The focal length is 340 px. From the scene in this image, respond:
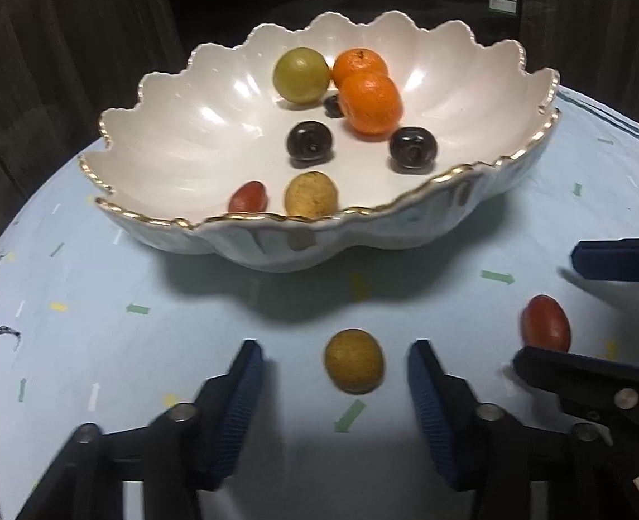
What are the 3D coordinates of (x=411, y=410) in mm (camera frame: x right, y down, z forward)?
(33, 56, 115)

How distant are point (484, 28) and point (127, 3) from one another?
1.977 ft

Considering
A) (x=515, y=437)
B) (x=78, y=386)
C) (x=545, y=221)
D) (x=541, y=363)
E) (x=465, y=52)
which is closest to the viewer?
(x=515, y=437)

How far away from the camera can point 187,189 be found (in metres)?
0.203

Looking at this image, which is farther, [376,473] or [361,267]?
[361,267]

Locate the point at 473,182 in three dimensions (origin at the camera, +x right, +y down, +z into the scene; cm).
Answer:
(4.7, -2.4, 9.5)

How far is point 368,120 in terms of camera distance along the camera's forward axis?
202mm

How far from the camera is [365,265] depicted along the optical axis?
16.1cm

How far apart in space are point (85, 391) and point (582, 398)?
20.5 cm

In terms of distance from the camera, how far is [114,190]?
14.0cm

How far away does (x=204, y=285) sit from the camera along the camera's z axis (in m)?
0.167

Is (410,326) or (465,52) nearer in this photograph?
(410,326)

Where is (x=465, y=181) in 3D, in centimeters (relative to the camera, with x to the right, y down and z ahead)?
(4.2, -2.3, 9.1)

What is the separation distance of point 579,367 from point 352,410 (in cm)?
8.2

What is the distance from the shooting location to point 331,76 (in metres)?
0.252

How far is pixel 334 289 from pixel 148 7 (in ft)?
2.184

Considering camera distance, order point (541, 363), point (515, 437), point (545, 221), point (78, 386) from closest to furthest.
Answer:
point (515, 437) → point (541, 363) → point (78, 386) → point (545, 221)

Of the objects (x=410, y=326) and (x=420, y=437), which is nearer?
(x=420, y=437)

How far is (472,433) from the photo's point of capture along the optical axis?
0.213ft

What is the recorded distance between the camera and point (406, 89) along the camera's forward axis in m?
0.257

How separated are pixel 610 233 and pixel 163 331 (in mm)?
251

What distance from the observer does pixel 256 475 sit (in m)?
0.106

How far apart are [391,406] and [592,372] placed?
73 mm
